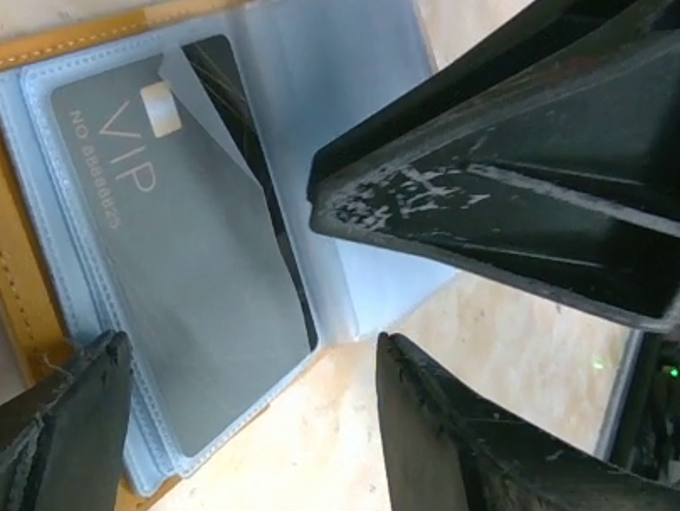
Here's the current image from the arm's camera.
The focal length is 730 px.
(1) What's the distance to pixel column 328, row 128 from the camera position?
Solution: roughly 19.8 centimetres
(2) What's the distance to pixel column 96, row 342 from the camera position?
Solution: roughly 13.4 centimetres
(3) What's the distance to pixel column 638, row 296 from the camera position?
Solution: roughly 16.5 centimetres
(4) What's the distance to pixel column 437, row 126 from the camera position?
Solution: roughly 15.1 centimetres
